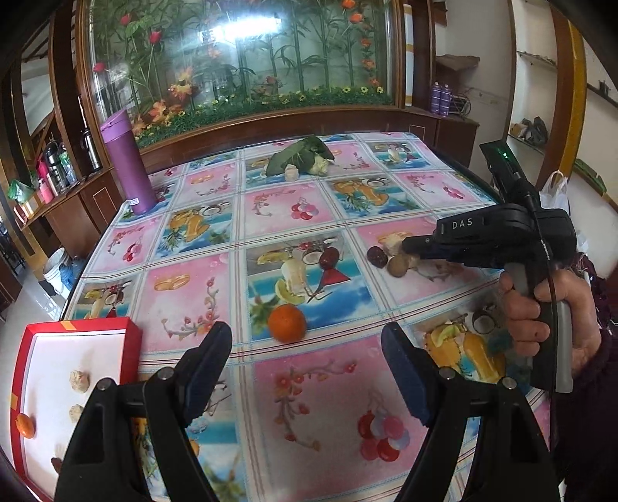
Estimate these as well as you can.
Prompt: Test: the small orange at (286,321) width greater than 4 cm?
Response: No

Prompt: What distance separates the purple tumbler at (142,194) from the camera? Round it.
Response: 38 cm

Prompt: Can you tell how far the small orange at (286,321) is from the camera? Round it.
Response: 19 cm

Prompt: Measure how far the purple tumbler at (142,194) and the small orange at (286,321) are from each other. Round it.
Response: 41 cm

